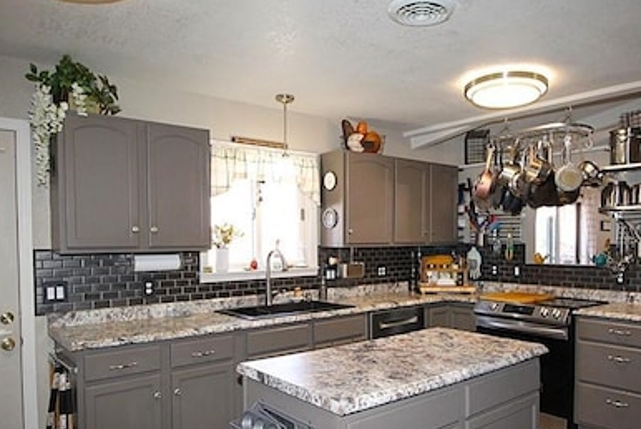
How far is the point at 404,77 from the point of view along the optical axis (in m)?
3.39

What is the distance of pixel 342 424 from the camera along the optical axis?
1652mm

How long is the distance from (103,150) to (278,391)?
1939mm

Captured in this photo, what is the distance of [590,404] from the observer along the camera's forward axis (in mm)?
3388

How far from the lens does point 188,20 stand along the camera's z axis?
8.44 feet

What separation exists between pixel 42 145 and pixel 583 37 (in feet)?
10.0

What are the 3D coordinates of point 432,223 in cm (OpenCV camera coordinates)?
(109, 9, 489)

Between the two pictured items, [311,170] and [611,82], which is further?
[311,170]

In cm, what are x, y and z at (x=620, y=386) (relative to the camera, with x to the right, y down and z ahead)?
(203, 116, 323)

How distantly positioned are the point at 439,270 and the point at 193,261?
234 centimetres

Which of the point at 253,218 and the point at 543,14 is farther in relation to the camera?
the point at 253,218

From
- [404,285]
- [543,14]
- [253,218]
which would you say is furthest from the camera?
[404,285]

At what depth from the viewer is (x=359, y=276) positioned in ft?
15.2

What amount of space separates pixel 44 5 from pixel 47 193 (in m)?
1.18

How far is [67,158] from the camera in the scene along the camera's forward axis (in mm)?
3042

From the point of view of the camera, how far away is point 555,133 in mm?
4137

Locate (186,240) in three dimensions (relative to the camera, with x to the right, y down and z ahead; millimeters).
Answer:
(-864, 179, 3453)

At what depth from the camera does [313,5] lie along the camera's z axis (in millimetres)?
2384

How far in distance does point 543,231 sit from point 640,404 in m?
1.77

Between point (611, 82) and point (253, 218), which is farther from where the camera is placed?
point (253, 218)

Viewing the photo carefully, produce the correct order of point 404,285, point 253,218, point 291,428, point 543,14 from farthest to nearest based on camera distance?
point 404,285
point 253,218
point 543,14
point 291,428

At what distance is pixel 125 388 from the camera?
280 cm

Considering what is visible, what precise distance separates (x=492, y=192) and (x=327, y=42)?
4.66 ft
